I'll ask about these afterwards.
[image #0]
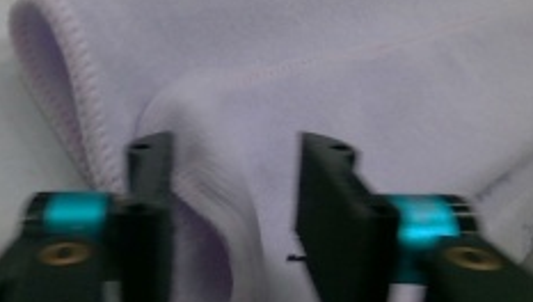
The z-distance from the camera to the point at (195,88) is 12 cm.
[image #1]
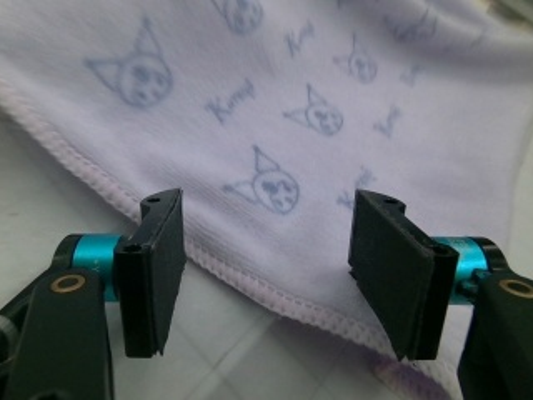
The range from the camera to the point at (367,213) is 10 cm.
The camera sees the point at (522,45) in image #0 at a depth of 25 cm.
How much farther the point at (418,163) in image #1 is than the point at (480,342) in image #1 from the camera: 11 cm.
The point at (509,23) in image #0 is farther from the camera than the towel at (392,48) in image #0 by 6 cm.
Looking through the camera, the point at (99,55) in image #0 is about 11 cm away.
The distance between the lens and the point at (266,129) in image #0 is 13 cm.
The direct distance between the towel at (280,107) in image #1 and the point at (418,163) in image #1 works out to 7 cm.
